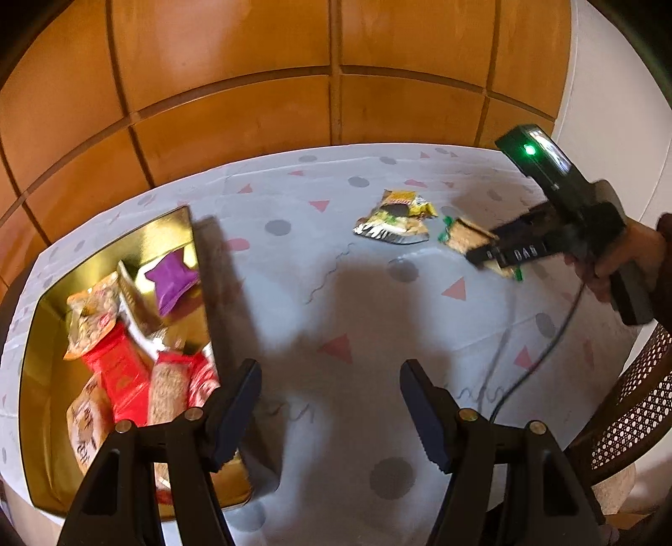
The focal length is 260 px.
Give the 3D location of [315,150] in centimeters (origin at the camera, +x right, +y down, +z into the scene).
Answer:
(-2.7, -26.0, 41.8)

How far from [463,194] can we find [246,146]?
1.283ft

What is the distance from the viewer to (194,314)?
0.703ft

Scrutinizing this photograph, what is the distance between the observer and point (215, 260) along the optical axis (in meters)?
0.253

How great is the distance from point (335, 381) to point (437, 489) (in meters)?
0.111

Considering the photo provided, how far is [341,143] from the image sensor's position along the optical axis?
460 millimetres

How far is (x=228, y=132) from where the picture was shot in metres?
0.378

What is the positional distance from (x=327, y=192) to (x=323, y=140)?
0.678 feet

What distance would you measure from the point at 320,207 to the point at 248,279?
12.9 centimetres

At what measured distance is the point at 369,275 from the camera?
0.237 meters

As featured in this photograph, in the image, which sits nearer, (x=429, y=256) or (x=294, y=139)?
(x=429, y=256)

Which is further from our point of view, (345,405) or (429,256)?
(429,256)

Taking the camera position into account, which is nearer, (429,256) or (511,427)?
(511,427)

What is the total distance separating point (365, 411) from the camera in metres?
0.164

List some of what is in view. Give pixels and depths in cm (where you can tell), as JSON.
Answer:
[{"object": "wooden panelled wall", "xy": [294, 84], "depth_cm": 34.0}, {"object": "gold tin", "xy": [38, 336]}, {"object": "cane chair", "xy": [630, 403]}, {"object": "cable", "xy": [542, 357]}]

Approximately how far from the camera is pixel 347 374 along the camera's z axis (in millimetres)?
181

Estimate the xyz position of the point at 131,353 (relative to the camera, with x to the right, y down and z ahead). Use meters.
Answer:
(-0.173, 0.052, 0.172)

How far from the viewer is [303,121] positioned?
0.402 meters
